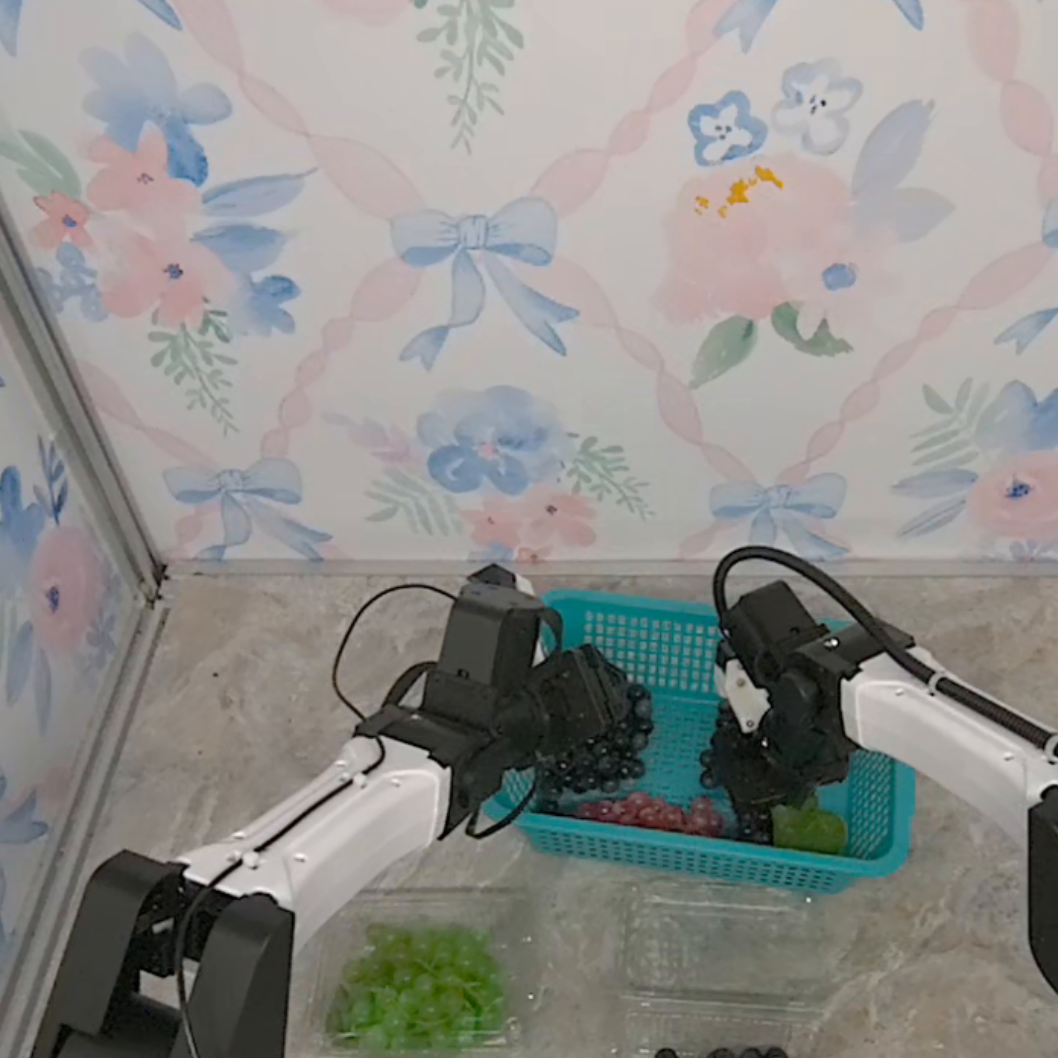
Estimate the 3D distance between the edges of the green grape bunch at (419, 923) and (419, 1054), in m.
0.097
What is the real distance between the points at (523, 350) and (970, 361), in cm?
42.2
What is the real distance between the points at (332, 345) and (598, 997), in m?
0.638
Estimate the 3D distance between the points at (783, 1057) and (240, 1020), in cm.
52.2
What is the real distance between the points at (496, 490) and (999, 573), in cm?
55.5
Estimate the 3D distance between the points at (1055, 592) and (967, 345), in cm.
30.2
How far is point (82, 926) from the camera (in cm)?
49.3
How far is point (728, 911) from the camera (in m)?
0.978
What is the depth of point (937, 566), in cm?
126.6
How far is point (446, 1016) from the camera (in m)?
0.855
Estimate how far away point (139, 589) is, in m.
1.252
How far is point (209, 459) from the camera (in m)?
1.159
